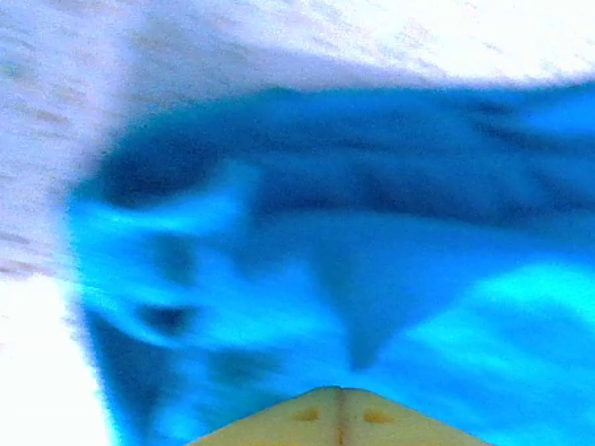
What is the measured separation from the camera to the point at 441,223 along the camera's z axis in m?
0.100

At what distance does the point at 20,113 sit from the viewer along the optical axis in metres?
0.097

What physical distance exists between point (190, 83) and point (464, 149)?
57 mm

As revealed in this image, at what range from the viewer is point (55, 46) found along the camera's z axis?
0.312ft

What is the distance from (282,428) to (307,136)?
56 millimetres

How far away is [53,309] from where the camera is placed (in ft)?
0.360

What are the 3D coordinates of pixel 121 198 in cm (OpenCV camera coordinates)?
(-3.2, -0.5, 9.7)

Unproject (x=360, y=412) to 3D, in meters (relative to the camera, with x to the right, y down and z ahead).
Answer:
(0.010, 0.029, 0.078)

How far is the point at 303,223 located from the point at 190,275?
0.077 feet

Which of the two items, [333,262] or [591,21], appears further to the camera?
[591,21]

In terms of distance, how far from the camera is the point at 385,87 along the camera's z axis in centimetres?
11.0

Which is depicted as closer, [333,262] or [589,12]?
[333,262]

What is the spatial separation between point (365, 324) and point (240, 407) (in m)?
0.033

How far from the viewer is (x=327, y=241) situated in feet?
0.312

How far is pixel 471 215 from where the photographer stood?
0.104 meters

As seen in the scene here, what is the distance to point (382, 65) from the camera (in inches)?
4.28

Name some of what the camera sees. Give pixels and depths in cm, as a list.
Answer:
- t-shirt [440,257]: 9.7 cm
